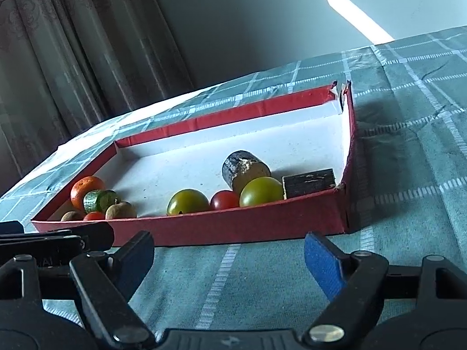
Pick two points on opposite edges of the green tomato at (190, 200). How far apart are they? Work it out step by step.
True size ≈ 2.9 cm
Endpoints: (169, 203), (206, 198)
Size in pixels = √((206 − 169)² + (203 − 198)²) = 37 px
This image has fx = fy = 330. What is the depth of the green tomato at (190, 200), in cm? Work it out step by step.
Depth = focal length × true size ÷ size in pixels = 330 × 2.9 ÷ 37 = 25.9 cm
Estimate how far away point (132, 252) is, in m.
0.113
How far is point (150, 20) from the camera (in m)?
1.360
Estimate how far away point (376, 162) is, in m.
0.251
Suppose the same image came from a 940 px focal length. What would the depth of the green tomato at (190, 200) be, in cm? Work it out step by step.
Depth = focal length × true size ÷ size in pixels = 940 × 2.9 ÷ 37 = 73.7 cm
